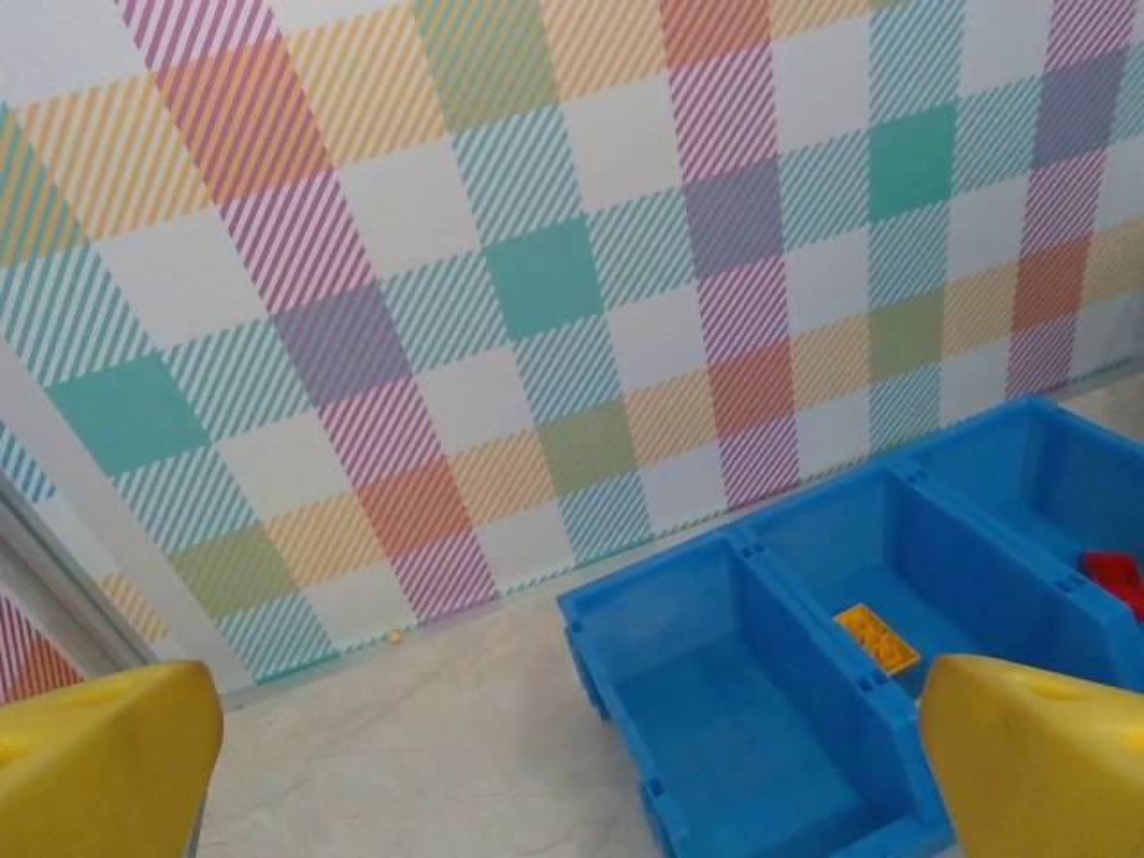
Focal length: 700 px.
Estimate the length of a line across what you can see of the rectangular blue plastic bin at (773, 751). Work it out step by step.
True span ≈ 15.2 cm
Edges: (640, 768), (870, 673)
Span in the image = √((870 − 640)² + (768 − 673)²) = 249 px
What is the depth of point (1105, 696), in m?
0.075
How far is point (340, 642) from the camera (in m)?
0.709
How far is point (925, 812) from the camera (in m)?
0.403
